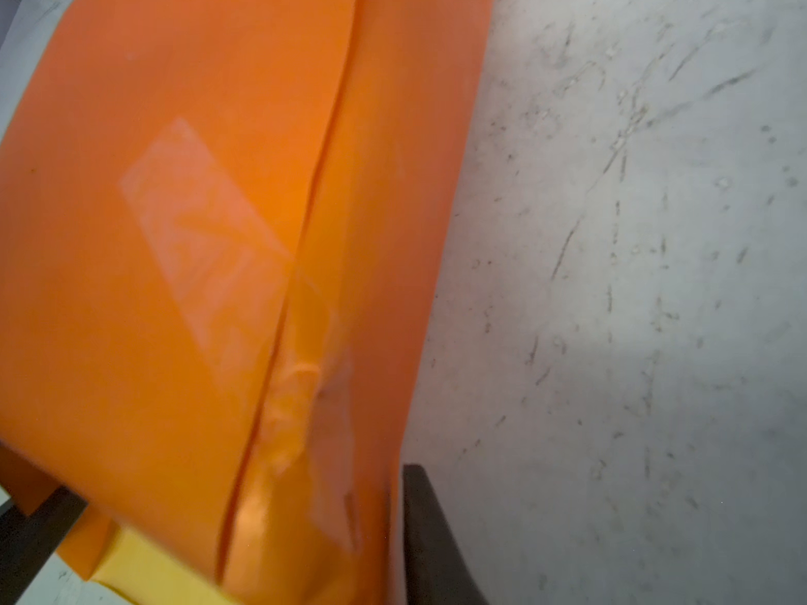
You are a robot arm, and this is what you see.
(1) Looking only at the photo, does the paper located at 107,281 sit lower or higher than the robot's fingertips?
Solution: higher
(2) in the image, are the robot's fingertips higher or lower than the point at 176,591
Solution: higher
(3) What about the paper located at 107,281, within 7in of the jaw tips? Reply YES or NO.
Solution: YES
